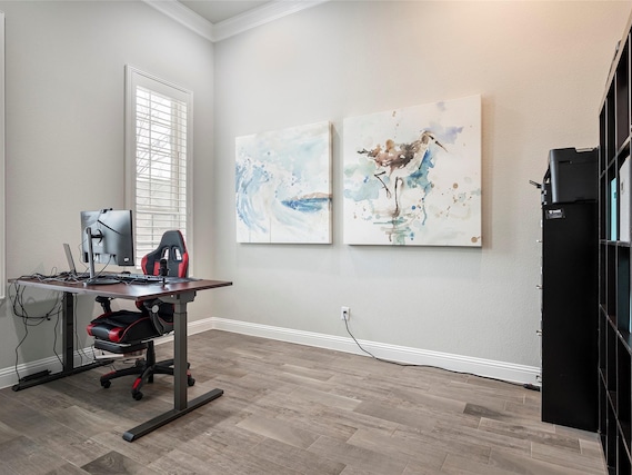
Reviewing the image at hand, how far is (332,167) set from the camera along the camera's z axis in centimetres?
382

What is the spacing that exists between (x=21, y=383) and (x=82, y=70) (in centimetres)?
260

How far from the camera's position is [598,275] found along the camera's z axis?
2.28 m

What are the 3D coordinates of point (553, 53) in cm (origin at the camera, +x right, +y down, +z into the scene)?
(174, -135, 293)

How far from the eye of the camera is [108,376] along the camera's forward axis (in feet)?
9.26

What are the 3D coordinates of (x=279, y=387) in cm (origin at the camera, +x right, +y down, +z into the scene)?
(-27, 111, 288)

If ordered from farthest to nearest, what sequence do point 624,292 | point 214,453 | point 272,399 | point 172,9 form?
point 172,9, point 272,399, point 214,453, point 624,292

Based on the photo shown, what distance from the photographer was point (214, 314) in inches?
182

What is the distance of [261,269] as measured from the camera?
169 inches

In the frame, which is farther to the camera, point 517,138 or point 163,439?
point 517,138

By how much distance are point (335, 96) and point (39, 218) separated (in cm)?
281

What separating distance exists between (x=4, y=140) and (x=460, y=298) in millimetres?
3736

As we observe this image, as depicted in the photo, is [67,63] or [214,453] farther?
[67,63]

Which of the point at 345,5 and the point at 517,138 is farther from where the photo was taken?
the point at 345,5

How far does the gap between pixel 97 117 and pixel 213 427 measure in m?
2.86

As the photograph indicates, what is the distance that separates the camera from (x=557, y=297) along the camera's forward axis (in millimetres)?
2369

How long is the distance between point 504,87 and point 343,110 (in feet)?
4.53

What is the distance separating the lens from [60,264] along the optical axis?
3201 mm

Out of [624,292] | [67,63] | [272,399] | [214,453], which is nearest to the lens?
[624,292]

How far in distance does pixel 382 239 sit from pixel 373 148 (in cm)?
83

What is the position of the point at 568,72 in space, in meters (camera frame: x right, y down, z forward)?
(1.82, -1.19, 2.89)

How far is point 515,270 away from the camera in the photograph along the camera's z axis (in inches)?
120

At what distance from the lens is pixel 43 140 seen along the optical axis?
307 centimetres
